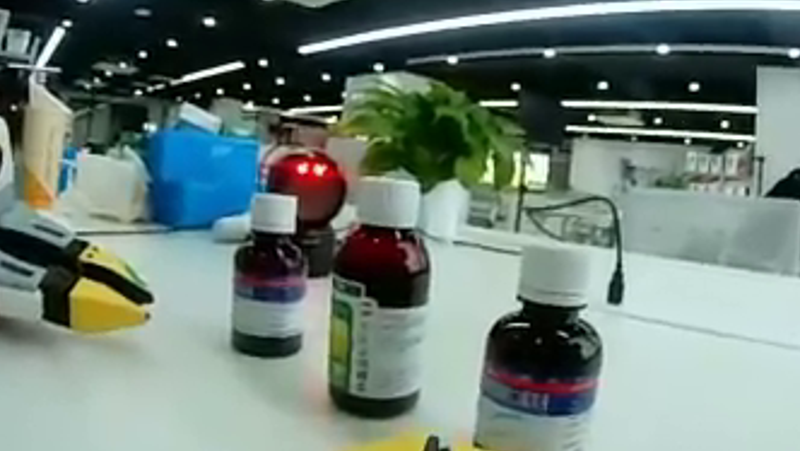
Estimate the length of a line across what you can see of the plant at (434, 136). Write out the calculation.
Physical size ≈ 30.9 cm
Edges: (362, 136), (519, 136)
Apparent size = 519 − 362 = 157 px
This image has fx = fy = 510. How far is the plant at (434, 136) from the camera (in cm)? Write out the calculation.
Distance from the camera = focal length × physical size / apparent size = 510 × 30.9 / 157 = 100.4 cm
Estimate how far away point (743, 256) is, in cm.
100.2
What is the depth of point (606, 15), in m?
4.420
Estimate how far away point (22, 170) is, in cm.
58.2
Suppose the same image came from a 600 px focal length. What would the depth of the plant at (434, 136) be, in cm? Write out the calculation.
Distance from the camera = focal length × physical size / apparent size = 600 × 30.9 / 157 = 118.1 cm
